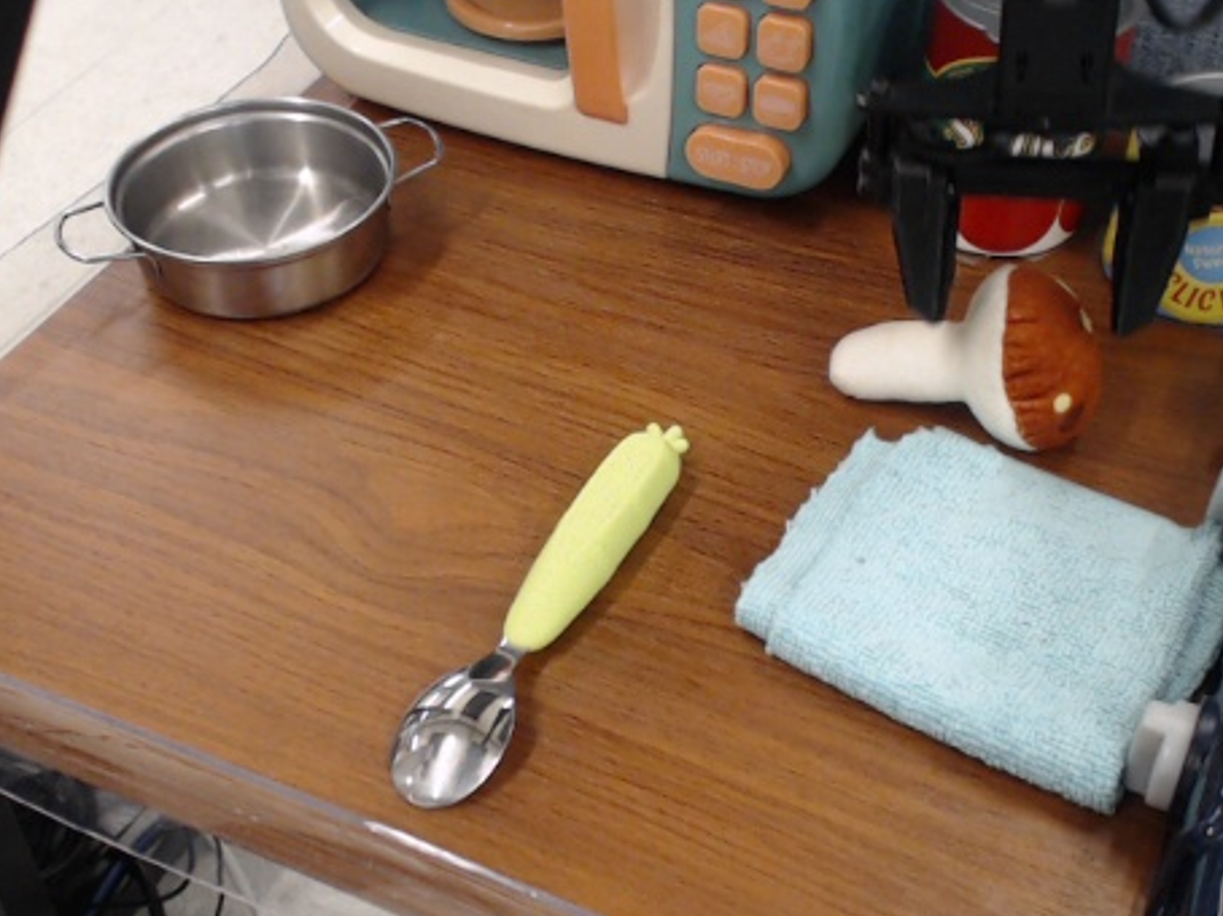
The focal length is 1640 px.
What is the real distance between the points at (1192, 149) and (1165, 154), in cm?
0.7
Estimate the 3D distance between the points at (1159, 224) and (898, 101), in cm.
7.8
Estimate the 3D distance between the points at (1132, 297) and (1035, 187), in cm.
4.1
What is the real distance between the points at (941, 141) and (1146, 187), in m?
0.06
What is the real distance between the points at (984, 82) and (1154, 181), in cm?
5.4
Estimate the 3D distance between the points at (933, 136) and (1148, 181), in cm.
5.9
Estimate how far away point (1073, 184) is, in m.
0.45
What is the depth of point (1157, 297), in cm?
45.7
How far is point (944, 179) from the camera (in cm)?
44.9
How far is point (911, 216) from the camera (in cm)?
45.9
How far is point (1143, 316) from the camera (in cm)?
46.1
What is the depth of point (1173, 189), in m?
0.43
